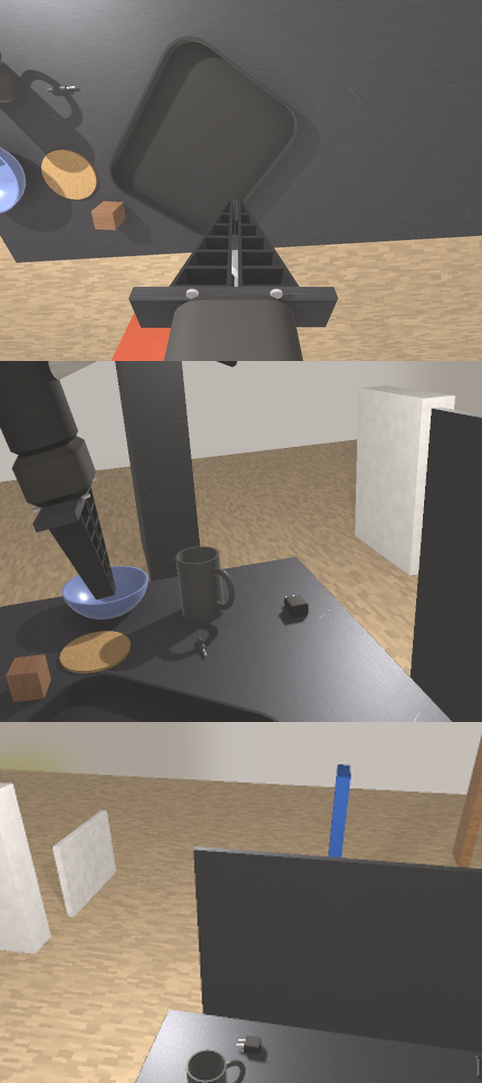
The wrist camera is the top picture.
Which way should the end effector shift to line up with the coaster, left or right? Tell me briefly.
Left, that's it.
Along the gripper's axis, how far is the plug ahead of the jaws? Measure in cm. Tell me briefly.
About 25.3 centimetres, forward only.
The block within 14 centimetres of the fingers' ends?
No.
